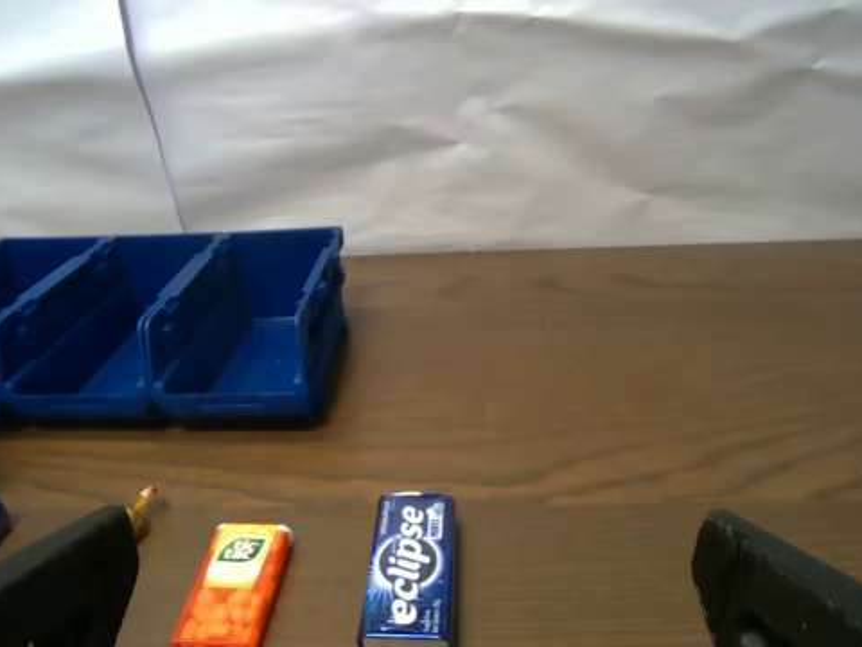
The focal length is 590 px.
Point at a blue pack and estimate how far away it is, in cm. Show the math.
Position in the image: (410, 599)
Endpoints: (369, 569), (455, 569)
Size in pixels = 455 - 369 = 86 px
Physical size ~ 3.8 cm
Depth = focal length * physical size / size in pixels = 590 * 3.8 / 86 = 26.1 cm
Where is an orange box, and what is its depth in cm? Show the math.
Position in the image: (230, 601)
Endpoints: (197, 575), (274, 601)
Size in pixels = sqrt((274 - 197)**2 + (601 - 575)**2) = 81 px
Physical size ~ 3.9 cm
Depth = focal length * physical size / size in pixels = 590 * 3.9 / 81 = 28.4 cm
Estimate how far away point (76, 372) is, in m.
0.43
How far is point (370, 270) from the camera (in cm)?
58.9
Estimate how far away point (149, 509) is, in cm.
33.0
